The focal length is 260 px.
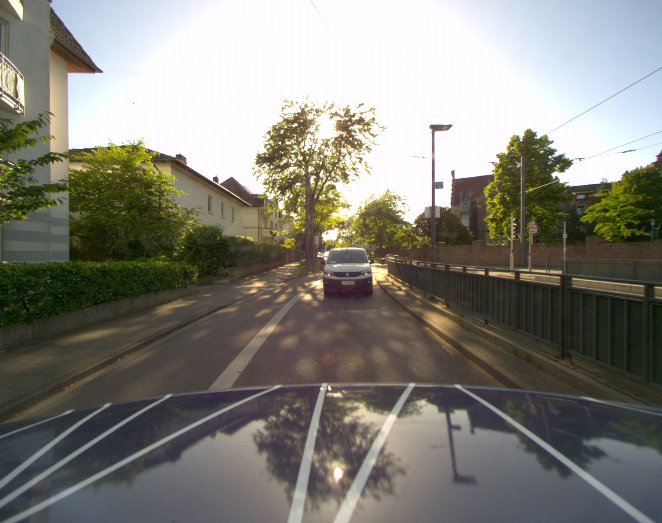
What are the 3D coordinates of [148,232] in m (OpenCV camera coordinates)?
(-9.42, -1.53, 13.06)

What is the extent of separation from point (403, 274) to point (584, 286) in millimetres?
9063

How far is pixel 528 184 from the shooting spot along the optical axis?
94.9ft

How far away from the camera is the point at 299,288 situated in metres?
12.4

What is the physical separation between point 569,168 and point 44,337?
41.2 meters

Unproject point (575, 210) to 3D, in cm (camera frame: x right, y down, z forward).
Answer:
(6088, -1268, 6573)

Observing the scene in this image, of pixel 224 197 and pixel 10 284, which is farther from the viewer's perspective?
pixel 224 197

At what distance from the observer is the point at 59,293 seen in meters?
4.59

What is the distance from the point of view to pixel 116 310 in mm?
5819

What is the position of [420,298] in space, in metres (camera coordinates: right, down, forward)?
(2.61, 1.06, 7.65)

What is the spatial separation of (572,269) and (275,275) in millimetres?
17016

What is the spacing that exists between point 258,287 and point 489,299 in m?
10.2

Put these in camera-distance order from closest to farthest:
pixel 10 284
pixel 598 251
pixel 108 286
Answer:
pixel 10 284 → pixel 108 286 → pixel 598 251

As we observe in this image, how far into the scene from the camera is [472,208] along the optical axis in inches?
2122

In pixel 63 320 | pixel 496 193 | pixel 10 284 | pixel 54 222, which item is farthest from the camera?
pixel 496 193

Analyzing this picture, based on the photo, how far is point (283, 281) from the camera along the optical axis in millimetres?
14743

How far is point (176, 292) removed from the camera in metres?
8.13

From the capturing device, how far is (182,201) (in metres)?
17.0

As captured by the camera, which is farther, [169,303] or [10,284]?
[169,303]

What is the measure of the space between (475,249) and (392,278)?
19.9 metres

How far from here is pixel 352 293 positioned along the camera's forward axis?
10422 mm

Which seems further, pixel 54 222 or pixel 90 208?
pixel 90 208

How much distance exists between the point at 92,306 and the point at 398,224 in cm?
4153
